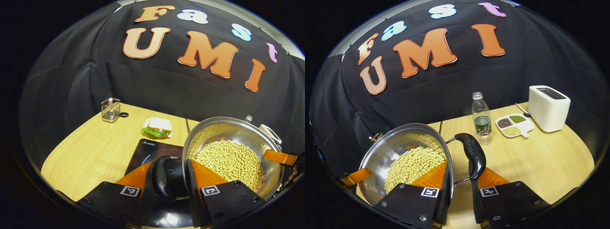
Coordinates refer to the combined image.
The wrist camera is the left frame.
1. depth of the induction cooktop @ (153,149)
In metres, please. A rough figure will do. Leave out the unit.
0.31
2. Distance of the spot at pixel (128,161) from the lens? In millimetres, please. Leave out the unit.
280
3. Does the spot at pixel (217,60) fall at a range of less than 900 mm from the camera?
yes
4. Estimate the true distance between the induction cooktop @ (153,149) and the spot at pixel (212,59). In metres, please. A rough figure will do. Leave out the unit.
0.58
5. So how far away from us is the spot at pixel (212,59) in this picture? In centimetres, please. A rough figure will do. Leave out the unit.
41
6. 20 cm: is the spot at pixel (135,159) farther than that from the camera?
yes
